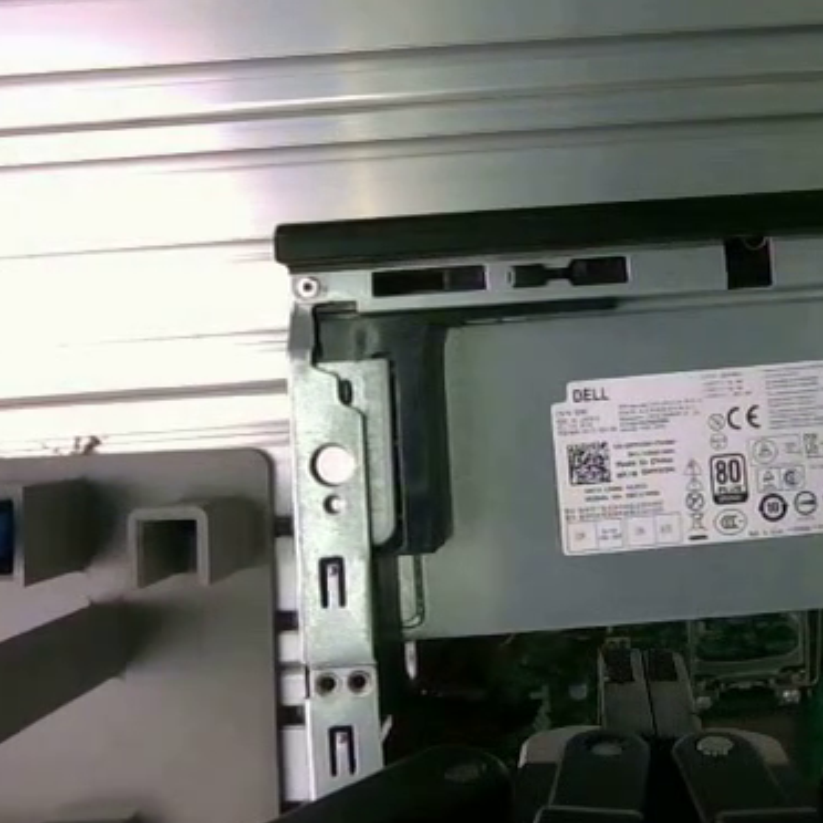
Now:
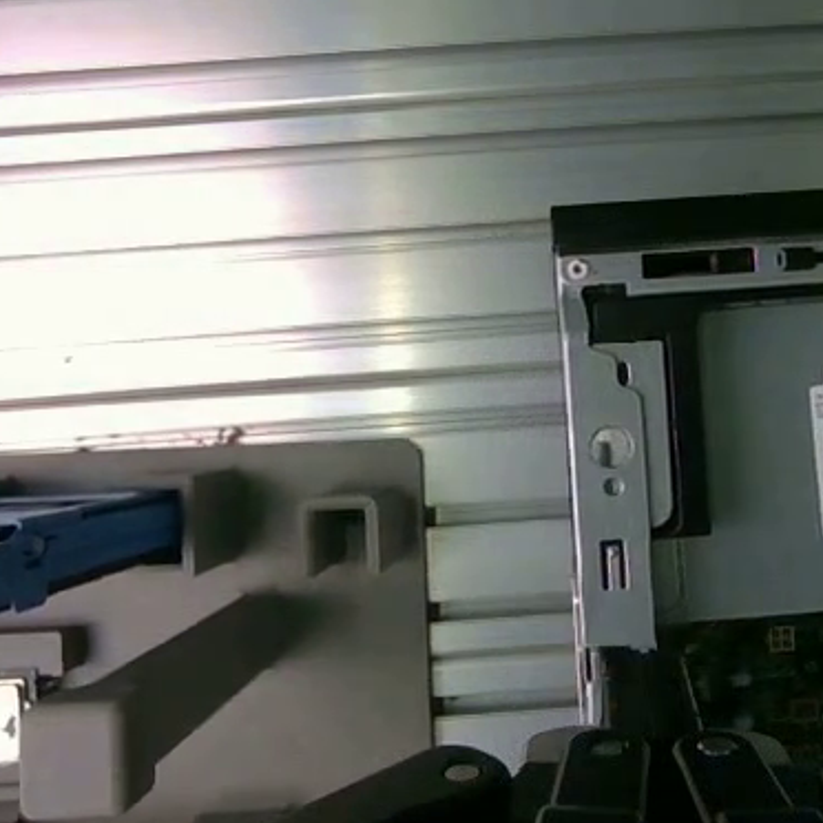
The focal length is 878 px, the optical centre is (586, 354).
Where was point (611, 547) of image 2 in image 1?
[331, 565]
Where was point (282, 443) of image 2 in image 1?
[137, 452]
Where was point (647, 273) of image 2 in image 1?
[377, 290]
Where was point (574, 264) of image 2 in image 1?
[304, 282]
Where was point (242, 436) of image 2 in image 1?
[98, 446]
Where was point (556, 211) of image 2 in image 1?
[281, 229]
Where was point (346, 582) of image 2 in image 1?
[191, 592]
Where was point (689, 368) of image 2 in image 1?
[418, 385]
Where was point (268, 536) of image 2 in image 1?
[117, 545]
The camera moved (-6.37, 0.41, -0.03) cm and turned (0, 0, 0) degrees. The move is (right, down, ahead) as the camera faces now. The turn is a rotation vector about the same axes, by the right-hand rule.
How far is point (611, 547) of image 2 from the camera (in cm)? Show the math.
Same point in image 1: (331, 565)
Lens distortion: small
Corrected for the turn = (331, 565) rotated by (0, 0, 0) degrees = (331, 565)
Shift in x = 331 − 611 = -280 px
Pixels from centre = 331 − 586 = -255 px
Depth = (focal length × move right − pixels from centre × move ahead) ÷ shift = (878 × (-6.37) − (-255) × (-0.03)) ÷ (-280) = (-5592.86 − 7.65) ÷ (-280) = -5600.51 ÷ (-280) = 20.0 cm
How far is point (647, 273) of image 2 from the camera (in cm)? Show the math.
Same point in image 1: (377, 290)
Lens distortion: small
Corrected for the turn = (377, 290) rotated by (0, 0, 0) degrees = (377, 290)
Shift in x = 377 − 647 = -270 px
Pixels from centre = 377 − 586 = -209 px
Depth = (focal length × move right − pixels from centre × move ahead) ÷ shift = (878 × (-6.37) − (-209) × (-0.03)) ÷ (-270) = (-5592.86 − 6.27) ÷ (-270) = -5599.13 ÷ (-270) = 20.7 cm
